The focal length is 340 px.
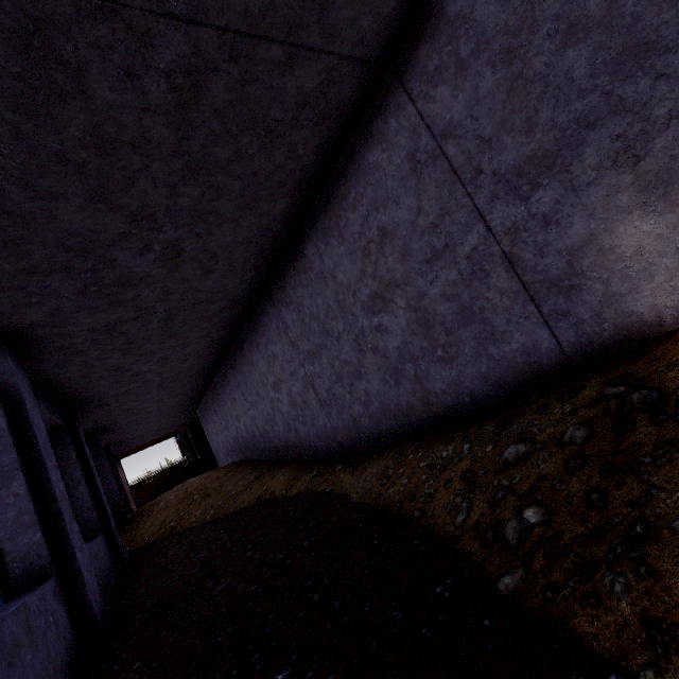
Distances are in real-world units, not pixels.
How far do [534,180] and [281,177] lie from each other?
2.45 meters

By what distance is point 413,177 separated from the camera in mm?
3143

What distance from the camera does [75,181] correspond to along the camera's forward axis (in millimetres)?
2627

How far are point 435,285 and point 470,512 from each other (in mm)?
1980

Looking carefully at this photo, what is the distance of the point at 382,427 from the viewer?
468 cm

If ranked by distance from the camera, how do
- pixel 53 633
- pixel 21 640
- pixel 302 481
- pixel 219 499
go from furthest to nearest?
pixel 219 499 → pixel 302 481 → pixel 53 633 → pixel 21 640

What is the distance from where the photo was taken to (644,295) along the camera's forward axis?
2.11 m

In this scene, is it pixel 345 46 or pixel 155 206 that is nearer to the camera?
pixel 345 46

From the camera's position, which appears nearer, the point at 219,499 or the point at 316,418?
the point at 316,418

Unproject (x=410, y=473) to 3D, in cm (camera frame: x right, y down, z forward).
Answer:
(70, 134, 338)

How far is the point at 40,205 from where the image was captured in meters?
2.67

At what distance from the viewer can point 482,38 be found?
7.81 ft

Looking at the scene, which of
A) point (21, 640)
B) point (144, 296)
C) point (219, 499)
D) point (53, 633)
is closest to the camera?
point (21, 640)

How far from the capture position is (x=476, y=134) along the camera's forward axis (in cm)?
260

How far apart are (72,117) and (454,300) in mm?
3167

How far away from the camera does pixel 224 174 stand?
10.7 ft

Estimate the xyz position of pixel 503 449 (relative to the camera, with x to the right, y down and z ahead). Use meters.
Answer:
(1.19, 0.79, 2.46)

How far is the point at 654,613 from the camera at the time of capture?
3.53ft

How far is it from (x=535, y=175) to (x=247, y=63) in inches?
85.5

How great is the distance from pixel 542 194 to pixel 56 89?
125 inches

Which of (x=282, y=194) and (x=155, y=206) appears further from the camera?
(x=282, y=194)

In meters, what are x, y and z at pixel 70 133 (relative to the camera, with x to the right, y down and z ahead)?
(-1.81, -1.39, 2.29)

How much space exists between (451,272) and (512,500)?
76.0 inches
